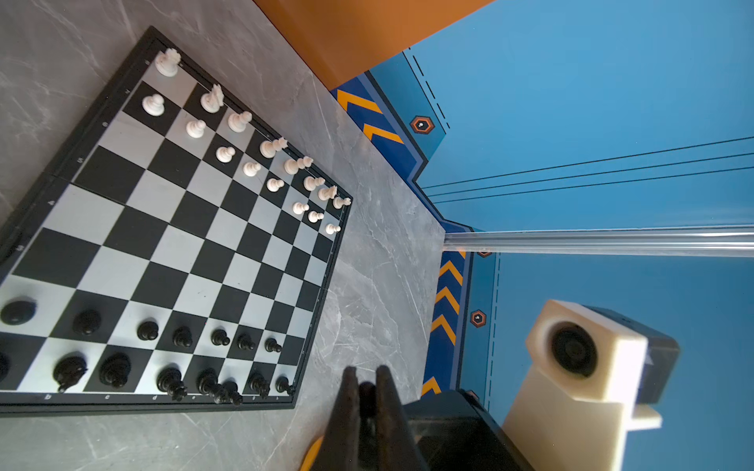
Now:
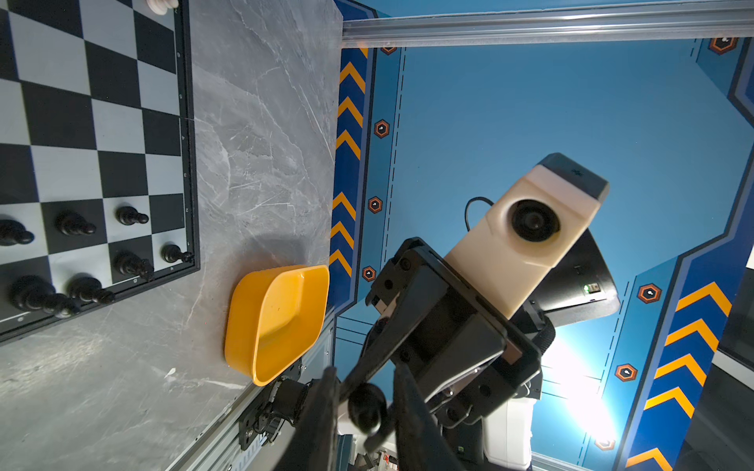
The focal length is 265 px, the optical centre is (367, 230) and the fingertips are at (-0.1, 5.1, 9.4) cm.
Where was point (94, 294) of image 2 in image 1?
[232, 395]
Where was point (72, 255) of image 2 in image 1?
[235, 362]
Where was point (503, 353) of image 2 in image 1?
out of view
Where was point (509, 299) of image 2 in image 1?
out of view
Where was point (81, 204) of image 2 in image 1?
[253, 330]
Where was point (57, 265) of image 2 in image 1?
[225, 366]
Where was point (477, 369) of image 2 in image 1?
out of view
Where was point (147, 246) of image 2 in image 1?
[271, 372]
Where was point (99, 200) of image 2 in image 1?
[262, 330]
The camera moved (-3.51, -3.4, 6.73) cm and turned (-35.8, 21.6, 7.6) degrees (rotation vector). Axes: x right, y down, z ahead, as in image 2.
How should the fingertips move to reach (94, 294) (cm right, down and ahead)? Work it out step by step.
In image 1: (232, 395)
Lens distortion: small, but non-square pixels can throw off triangulation
Depth by eye: about 20.4 cm
Right of the camera: about -21.1 cm
Down from the camera: about 4.6 cm
From the fingertips = (right, down, depth) - fingertips = (-21.1, 4.6, 20.4) - (-0.1, 5.1, 9.4) = (-21.0, -0.5, 11.0) cm
If I closed now, would that point be between the fingertips? no
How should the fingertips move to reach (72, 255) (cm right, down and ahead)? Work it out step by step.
In image 1: (235, 362)
Lens distortion: small, but non-square pixels can throw off triangulation
Depth by eye: about 20.4 cm
Right of the camera: about -22.8 cm
Down from the camera: about 1.8 cm
From the fingertips = (right, down, depth) - fingertips = (-22.8, 1.8, 20.4) - (-0.1, 5.1, 9.4) = (-22.7, -3.3, 11.0) cm
If I closed now, would that point be between the fingertips? no
